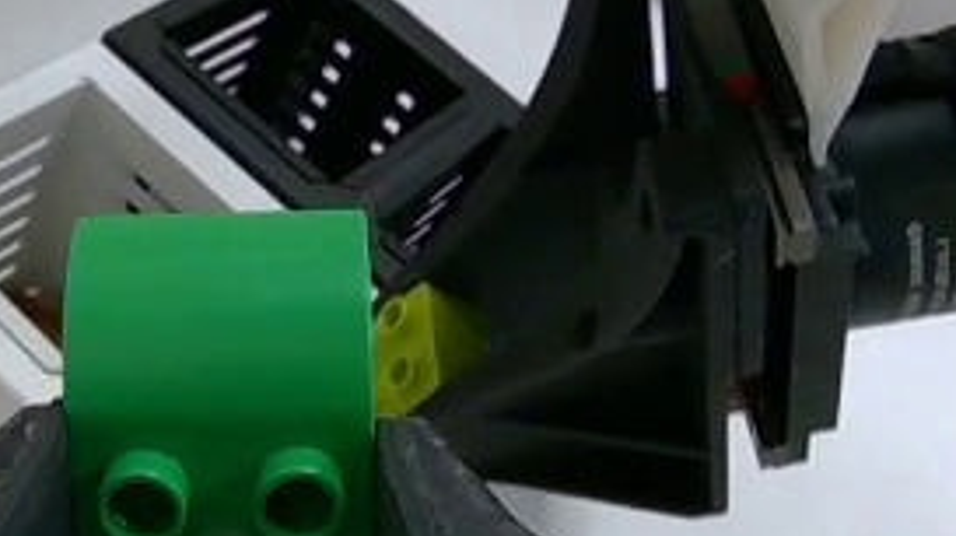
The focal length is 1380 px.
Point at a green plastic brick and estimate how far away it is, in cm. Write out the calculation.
Position in the image: (215, 327)
Opposite edges: (73, 448), (374, 440)
Span in pixels = √((374 − 73)² + (448 − 440)²) = 301 px
Actual span ≈ 3.0 cm
Distance = focal length × actual span ÷ span in pixels = 1380 × 3.0 ÷ 301 = 13.8 cm
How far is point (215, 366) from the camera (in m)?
0.14
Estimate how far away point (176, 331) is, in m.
0.14
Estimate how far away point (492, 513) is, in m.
0.11
